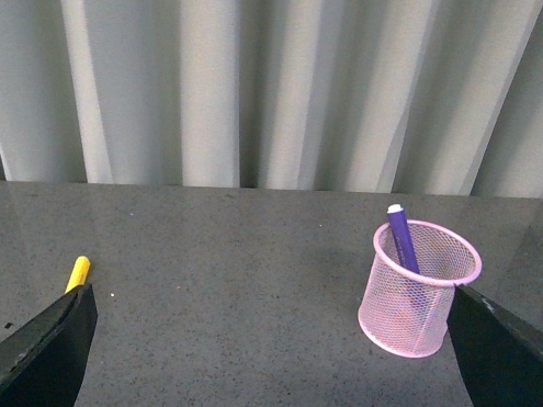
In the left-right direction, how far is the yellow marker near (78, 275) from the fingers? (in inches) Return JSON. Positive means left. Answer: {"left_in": 6.6}
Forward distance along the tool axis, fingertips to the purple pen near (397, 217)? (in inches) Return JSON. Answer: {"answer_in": 10.1}
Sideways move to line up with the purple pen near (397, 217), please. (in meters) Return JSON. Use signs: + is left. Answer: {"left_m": -0.142}
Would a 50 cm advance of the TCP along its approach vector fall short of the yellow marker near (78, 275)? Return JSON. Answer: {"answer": false}
